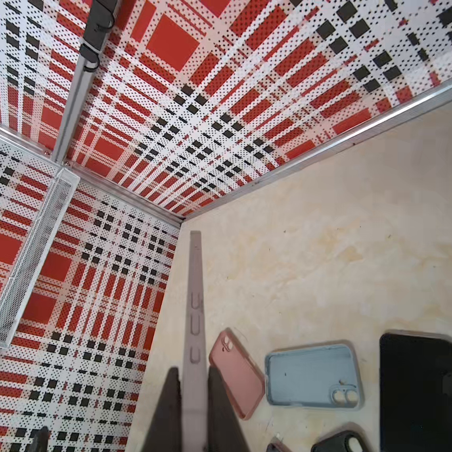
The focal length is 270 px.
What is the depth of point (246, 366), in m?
0.498
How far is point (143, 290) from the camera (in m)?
0.920
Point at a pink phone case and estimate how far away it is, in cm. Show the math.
Location: (228, 357)
Opposite edges: (218, 335), (256, 406)
Size in the image = √((256 - 218)² + (406 - 335)²) = 81 px
Physical size ≈ 15.0 cm
Depth = focal length × physical size / size in the image = 270 × 15.0 / 81 = 50.0 cm
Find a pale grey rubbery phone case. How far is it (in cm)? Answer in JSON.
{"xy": [313, 375], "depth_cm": 39.1}
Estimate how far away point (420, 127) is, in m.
0.393
